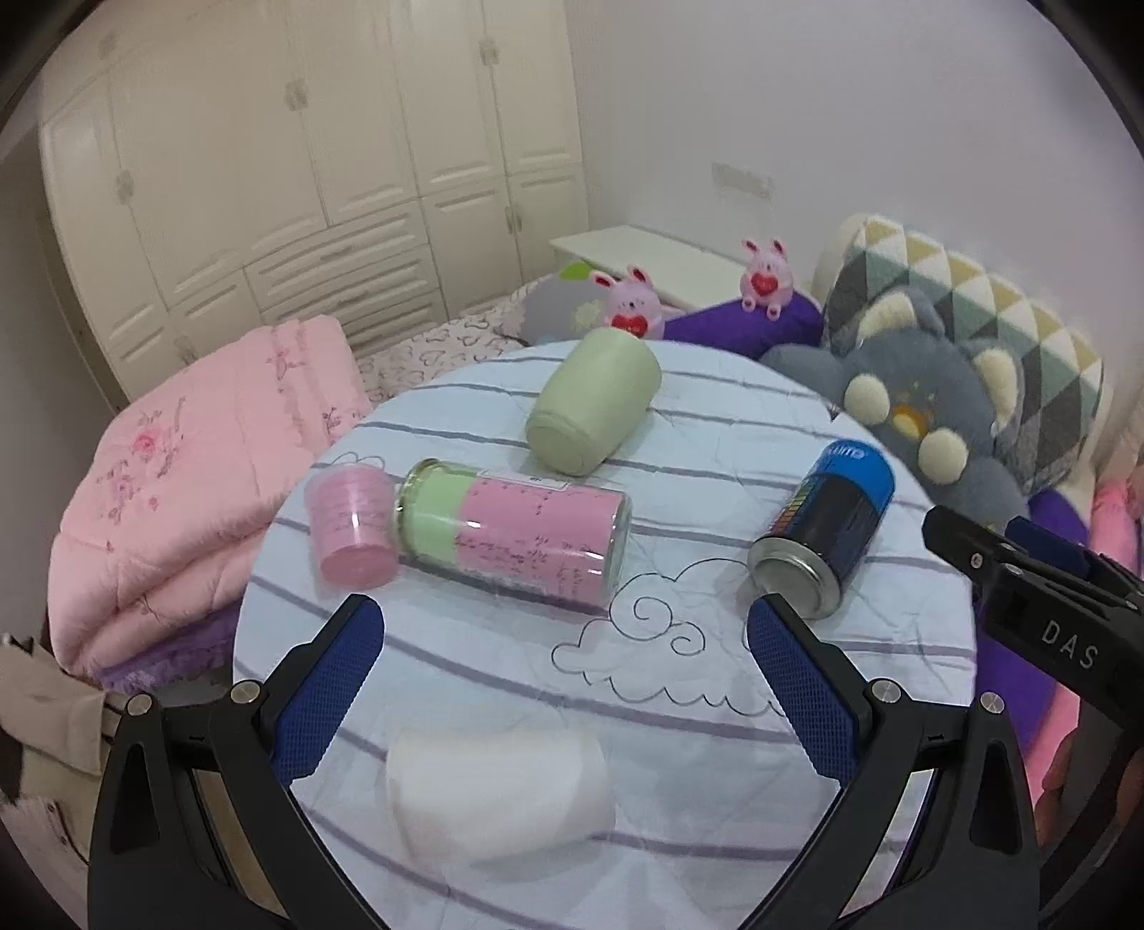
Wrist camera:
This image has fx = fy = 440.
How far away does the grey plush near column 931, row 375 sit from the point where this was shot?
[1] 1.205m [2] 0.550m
2
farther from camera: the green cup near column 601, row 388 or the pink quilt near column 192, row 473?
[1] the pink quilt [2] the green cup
1
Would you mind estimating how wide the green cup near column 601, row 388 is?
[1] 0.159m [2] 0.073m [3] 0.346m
2
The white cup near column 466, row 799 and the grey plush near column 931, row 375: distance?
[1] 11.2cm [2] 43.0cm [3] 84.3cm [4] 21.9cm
3
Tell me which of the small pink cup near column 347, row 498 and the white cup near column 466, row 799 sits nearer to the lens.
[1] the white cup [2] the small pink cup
1
